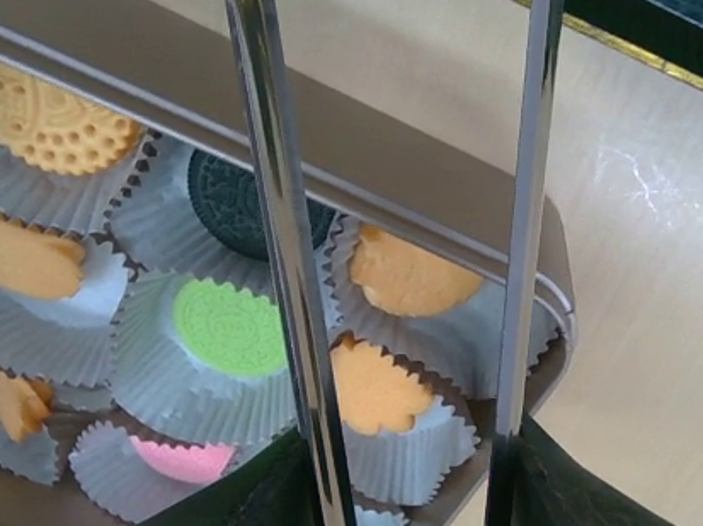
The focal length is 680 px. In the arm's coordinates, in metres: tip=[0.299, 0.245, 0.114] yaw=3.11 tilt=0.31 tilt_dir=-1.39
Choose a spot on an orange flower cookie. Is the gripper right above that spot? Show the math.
Orange flower cookie: pixel (63, 133)
Spot straight below the gripper: (436, 281)
Offset right in the picture ≈ -0.106 m
Offset up in the picture ≈ 0.045 m
Picture right, in the arm's axes = (cos(yaw), sin(yaw)) = (cos(3.11), sin(3.11)) = (-1.000, 0.032)
Picture up, in the arm's axes = (-sin(yaw), cos(yaw)) = (-0.032, -1.000)
Move = offset right * picture right + offset up * picture up = -0.106 * (-1.000, 0.032) + 0.045 * (-0.032, -1.000) = (0.105, -0.048) m
Goal = tip + move = (0.299, 0.245) + (0.105, -0.048) = (0.404, 0.197) m
Distance to move = sqrt(0.105^2 + (-0.048)^2) = 0.115 m
Lined up (within 0.02 m)? 0.115 >= 0.02, so no
